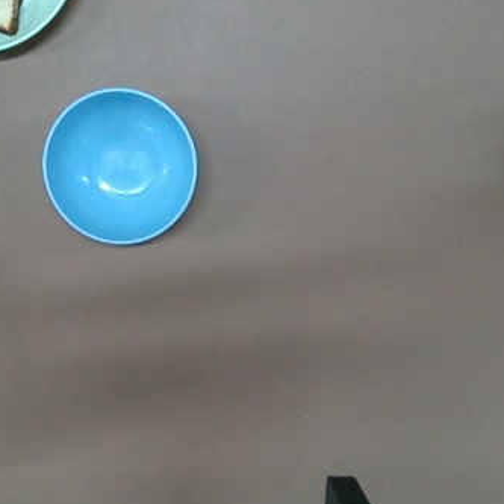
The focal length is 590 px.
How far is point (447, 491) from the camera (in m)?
0.640
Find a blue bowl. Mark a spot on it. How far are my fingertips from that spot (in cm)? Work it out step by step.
Where the fingertips would meet: at (155, 488), depth ≈ 16.4 cm
Blue bowl: at (118, 155), depth ≈ 54.8 cm
Forward = object depth - fingertip depth = 54.8 - 16.4 = 38.4 cm
Right of the fingertips ≈ -5.8 cm
Down from the fingertips ≈ -16.7 cm
Straight-line distance = sqrt(forward^2 + right^2 + down^2) = sqrt(38.4^2 + (-5.8)^2 + (-16.7)^2) = 42.3 cm
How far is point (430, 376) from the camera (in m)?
0.611
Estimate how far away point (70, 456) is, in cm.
63.0
